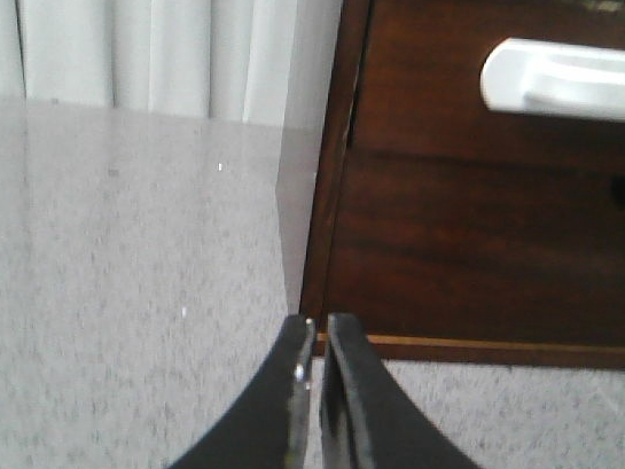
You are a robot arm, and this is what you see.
Q1. Next: the drawer @ 494,79 or the spot at 497,373, which is closer to the camera?
A1. the drawer @ 494,79

Q2. Check if the spot at 36,234 is closer to camera than the spot at 440,400.
A2. no

Q3. Please report the distance between the lens and the spot at 427,453. Report lengths in centimeters.
A3. 6.6 centimetres

Q4. Out of the spot at 528,382 and the spot at 459,435, which is closer in?
A4. the spot at 459,435

